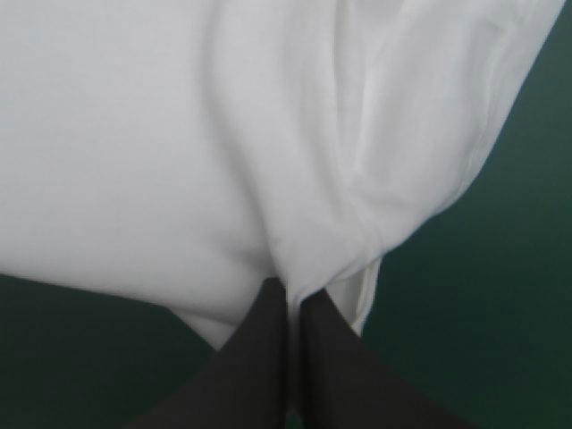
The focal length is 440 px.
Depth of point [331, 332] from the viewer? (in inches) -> Approximately 4 inches
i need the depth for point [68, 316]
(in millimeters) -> Approximately 208 millimeters
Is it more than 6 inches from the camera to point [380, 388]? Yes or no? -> No
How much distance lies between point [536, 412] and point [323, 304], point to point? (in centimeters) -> Approximately 16 centimeters
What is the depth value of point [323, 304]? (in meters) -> Approximately 0.10 meters
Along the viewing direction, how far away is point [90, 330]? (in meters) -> Approximately 0.21 meters
